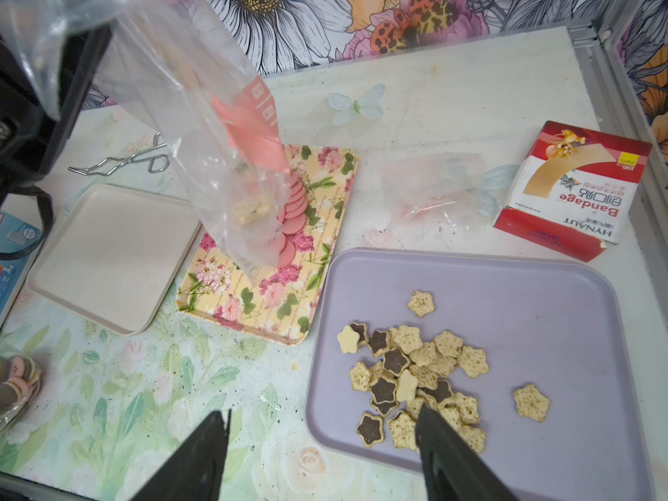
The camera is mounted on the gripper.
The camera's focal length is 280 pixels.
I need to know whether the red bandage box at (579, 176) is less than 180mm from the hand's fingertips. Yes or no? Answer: No
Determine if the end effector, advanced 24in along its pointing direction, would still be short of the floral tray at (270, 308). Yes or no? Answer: No
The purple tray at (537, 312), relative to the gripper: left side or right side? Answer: right
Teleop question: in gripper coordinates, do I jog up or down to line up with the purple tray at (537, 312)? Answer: down
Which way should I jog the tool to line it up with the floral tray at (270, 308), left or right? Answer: left
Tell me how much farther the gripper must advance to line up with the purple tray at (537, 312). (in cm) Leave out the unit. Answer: 19.2
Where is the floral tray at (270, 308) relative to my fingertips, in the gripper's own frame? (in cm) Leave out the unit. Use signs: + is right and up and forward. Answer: -7.4, -13.4, 24.9
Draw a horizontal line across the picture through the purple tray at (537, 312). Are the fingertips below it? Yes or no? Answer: Yes
